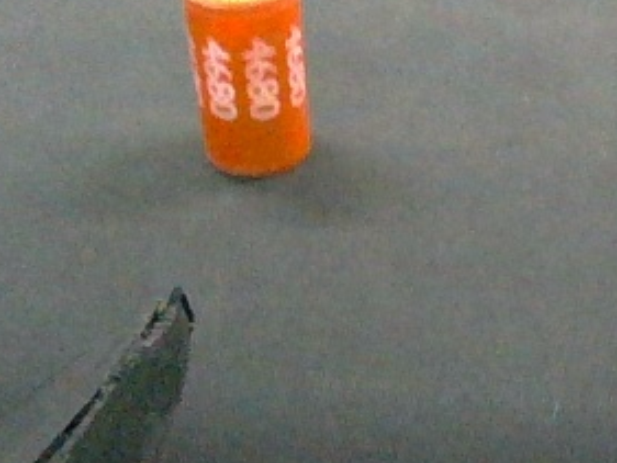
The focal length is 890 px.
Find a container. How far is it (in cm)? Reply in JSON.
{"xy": [242, 7], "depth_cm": 33.0}
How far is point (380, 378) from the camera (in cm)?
28.3
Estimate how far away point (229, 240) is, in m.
0.336
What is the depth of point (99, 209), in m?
0.351
